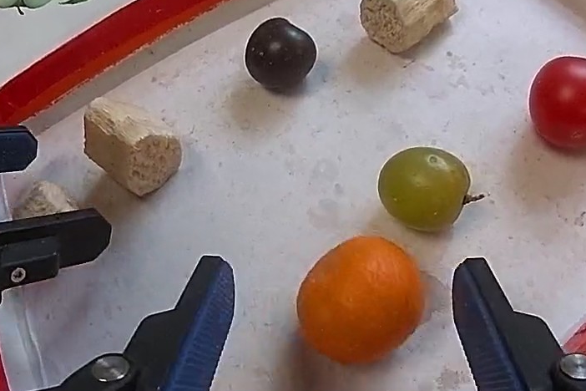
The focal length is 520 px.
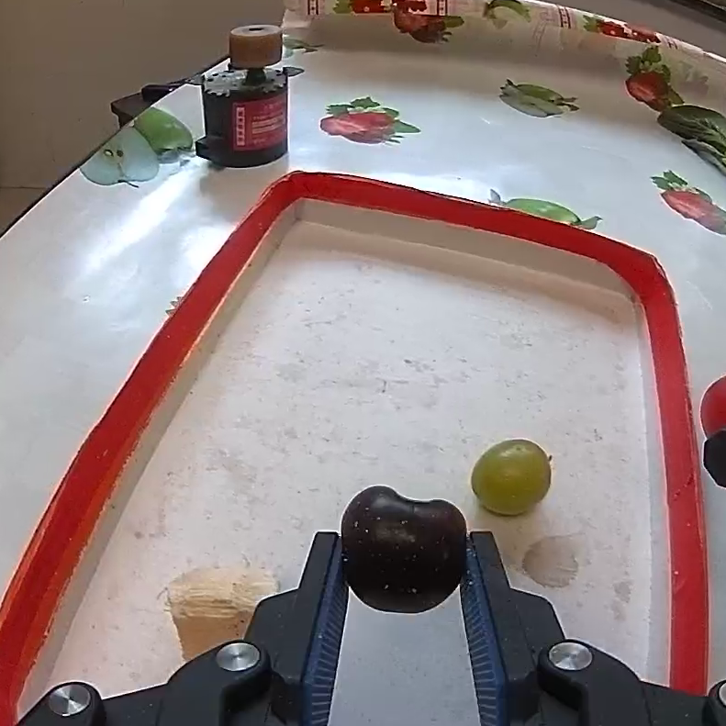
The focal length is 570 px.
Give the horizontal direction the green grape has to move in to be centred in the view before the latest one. Left.
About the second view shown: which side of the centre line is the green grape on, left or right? Right.
